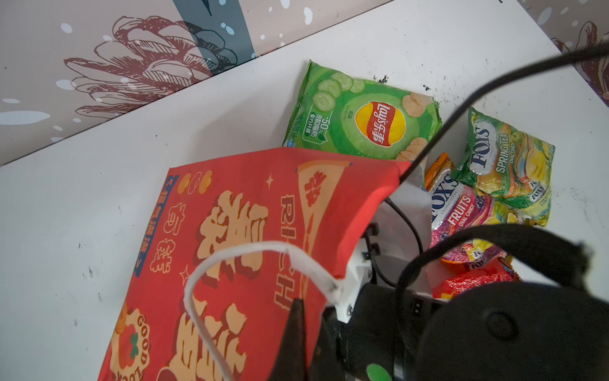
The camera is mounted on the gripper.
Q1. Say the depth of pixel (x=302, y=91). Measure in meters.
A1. ~0.354 m.

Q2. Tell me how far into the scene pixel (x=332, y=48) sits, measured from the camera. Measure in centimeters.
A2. ~40.0 cm.

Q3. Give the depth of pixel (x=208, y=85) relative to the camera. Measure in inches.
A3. ~15.0 in.

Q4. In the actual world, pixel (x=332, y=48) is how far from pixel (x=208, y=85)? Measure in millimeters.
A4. ~236 mm.

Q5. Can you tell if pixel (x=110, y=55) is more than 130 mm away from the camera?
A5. Yes.

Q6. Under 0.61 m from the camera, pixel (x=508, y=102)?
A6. Yes.

